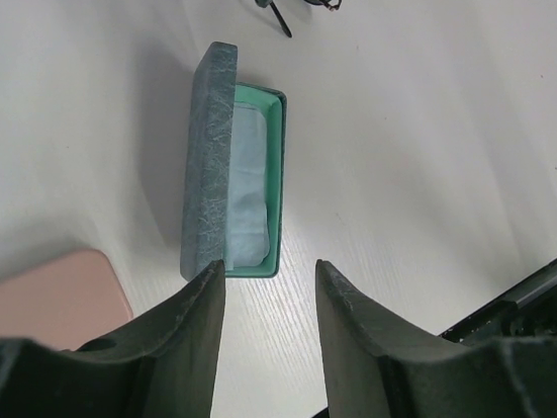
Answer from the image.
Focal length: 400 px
When the open green case near (x=208, y=167) and the spot at pixel (x=113, y=199) are compared by distance to the camera, the closer is the open green case near (x=208, y=167).
The pale cloth near (x=248, y=188) sits 0.342m from the camera.
Of the pair the spot at pixel (x=358, y=279) and the spot at pixel (x=190, y=219), the one farther out is the spot at pixel (x=358, y=279).
Of the spot at pixel (x=378, y=193) and the spot at pixel (x=220, y=46), the shallower in depth is the spot at pixel (x=220, y=46).
The Euclidean distance from the open green case near (x=208, y=167) to the pale cloth near (x=248, y=188) measures 0.098m.
